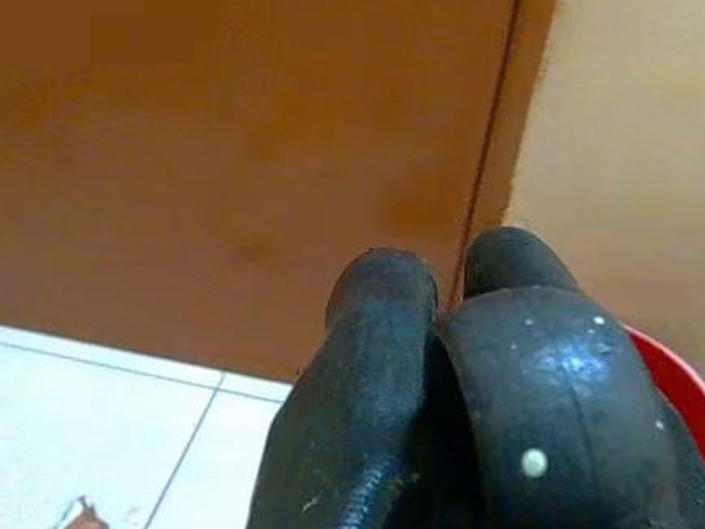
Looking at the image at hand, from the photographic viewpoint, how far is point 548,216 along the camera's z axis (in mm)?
751

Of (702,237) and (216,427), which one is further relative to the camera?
(216,427)

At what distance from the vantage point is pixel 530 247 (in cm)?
9.4

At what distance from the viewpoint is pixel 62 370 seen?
1.044 metres

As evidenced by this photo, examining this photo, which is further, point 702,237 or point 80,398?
point 80,398

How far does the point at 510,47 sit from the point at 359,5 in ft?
0.523

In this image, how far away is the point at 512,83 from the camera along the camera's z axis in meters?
0.662

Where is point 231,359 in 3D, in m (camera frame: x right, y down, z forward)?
(-0.186, 0.147, 1.039)

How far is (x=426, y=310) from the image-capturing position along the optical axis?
0.077 meters

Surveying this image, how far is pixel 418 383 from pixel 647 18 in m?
0.642

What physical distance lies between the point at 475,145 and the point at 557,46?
140 millimetres

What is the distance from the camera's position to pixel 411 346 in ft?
0.218

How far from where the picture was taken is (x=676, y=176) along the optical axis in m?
0.681

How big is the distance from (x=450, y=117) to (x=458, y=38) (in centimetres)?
9.0

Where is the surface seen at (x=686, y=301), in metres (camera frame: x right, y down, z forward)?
(0.416, 0.046, 0.781)

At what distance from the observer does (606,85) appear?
63.9 cm

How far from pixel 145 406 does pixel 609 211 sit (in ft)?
2.340

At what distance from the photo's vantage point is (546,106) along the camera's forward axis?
2.195 feet

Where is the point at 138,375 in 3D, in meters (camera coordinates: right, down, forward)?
(-0.327, 0.171, 1.040)

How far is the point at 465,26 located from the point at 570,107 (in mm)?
140
